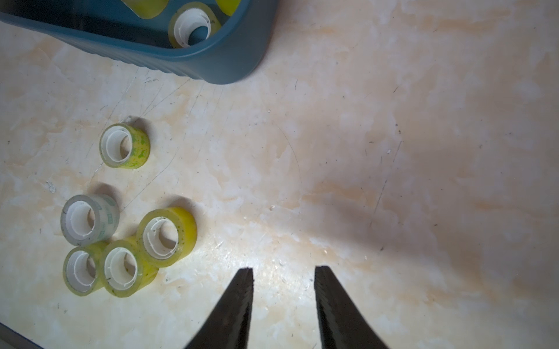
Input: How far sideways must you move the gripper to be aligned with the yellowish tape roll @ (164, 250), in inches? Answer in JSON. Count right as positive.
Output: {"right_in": -4.3}
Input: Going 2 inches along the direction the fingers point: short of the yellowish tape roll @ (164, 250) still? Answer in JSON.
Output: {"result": true}
